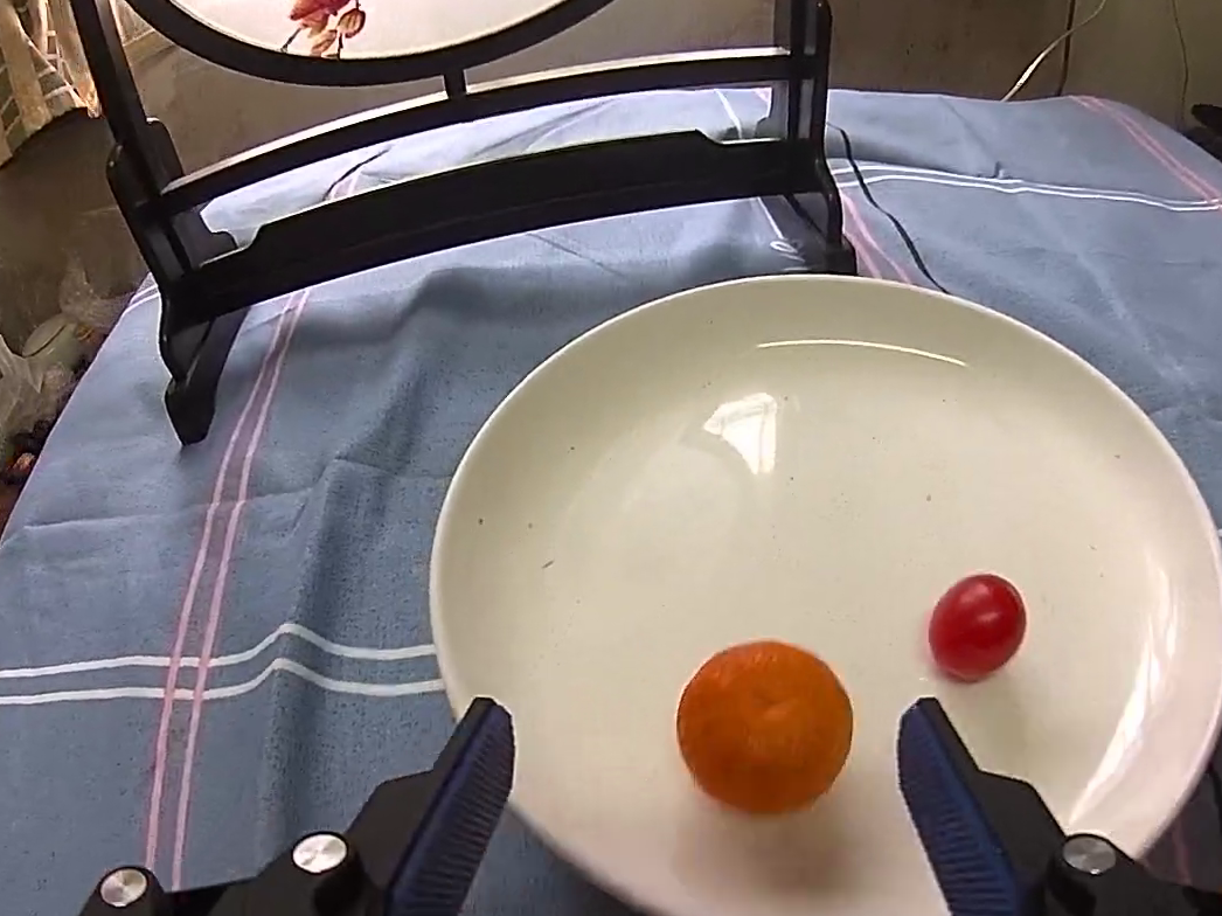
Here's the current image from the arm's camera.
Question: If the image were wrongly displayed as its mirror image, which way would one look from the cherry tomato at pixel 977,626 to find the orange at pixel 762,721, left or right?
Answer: right

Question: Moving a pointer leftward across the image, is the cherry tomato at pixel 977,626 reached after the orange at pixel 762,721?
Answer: no

